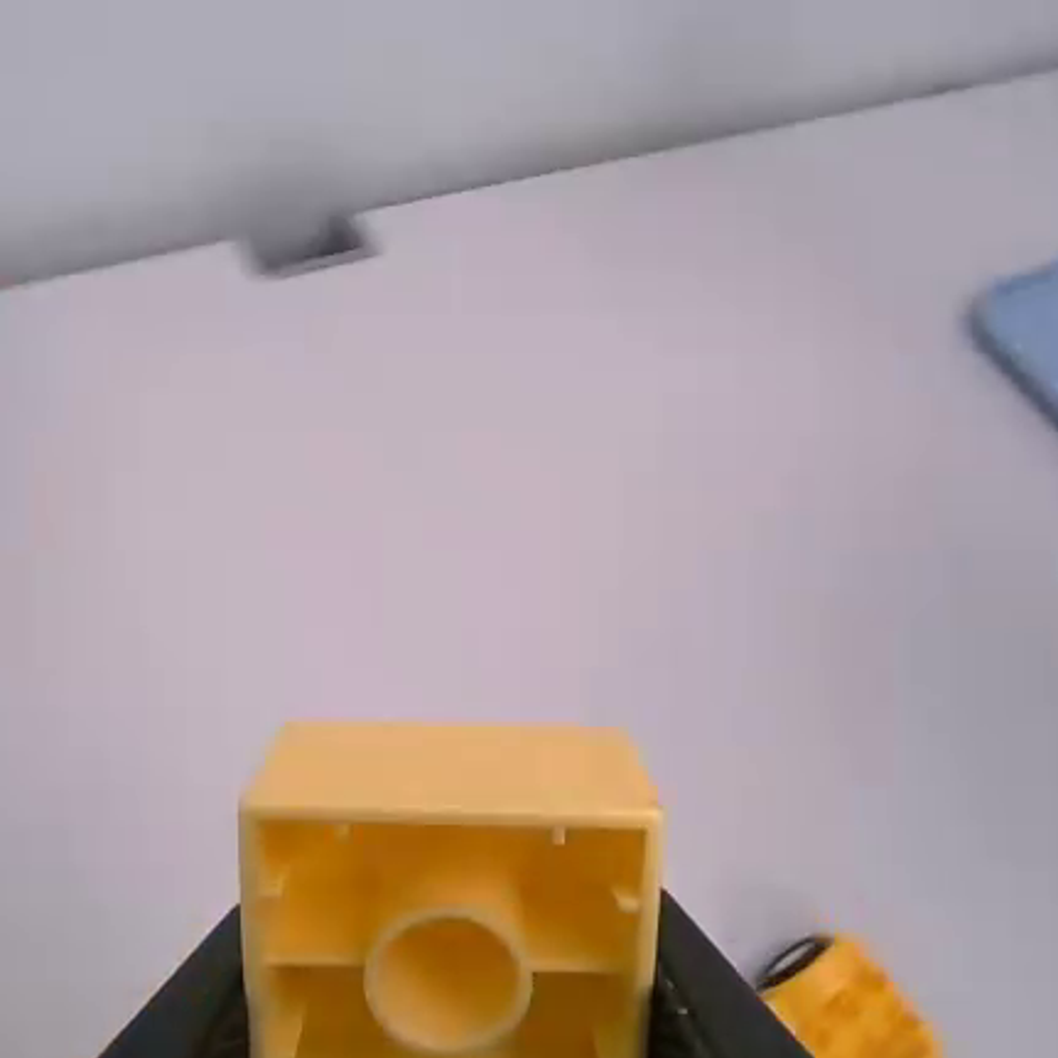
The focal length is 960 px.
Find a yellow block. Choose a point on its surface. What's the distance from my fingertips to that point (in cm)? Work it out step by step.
Where the fingertips would meet: pixel (448, 946), depth ≈ 9.5 cm
Yellow block: pixel (447, 848), depth ≈ 8.2 cm
Forward = object depth - fingertip depth = 8.2 - 9.5 = -1.3 cm
Right of the fingertips ≈ 0.0 cm
Down from the fingertips ≈ -1.3 cm
Distance = sqrt(forward^2 + right^2 + down^2) = sqrt((-1.3)^2 + 0.0^2 + (-1.3)^2) = 1.8 cm
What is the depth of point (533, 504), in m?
0.428
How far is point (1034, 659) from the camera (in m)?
0.454
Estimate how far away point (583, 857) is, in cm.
8.2
